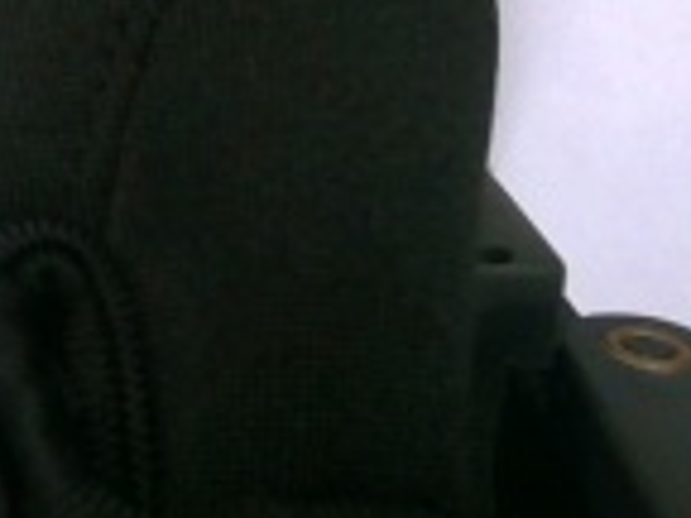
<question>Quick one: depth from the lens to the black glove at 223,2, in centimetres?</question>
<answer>7.1 centimetres or so.</answer>
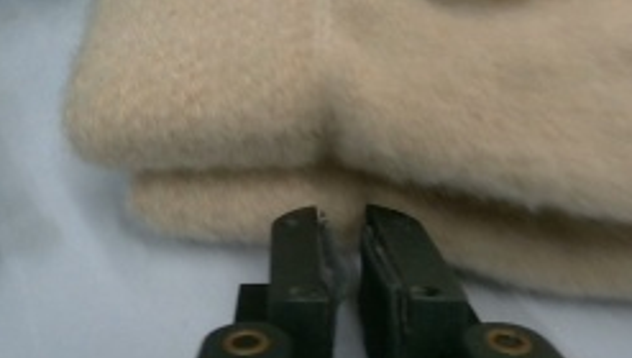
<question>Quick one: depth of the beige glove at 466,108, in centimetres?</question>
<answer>8.5 centimetres or so.</answer>
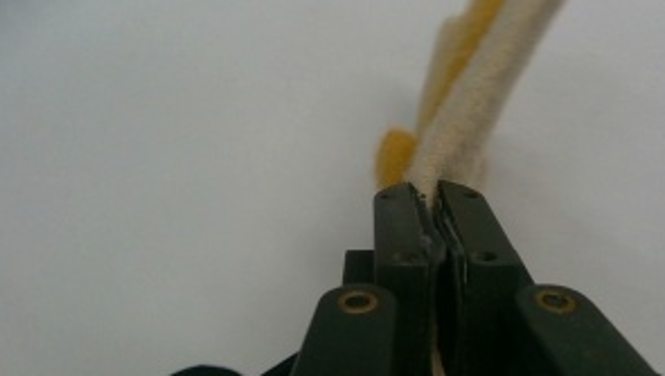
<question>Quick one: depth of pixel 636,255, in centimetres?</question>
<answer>17.6 centimetres or so.</answer>
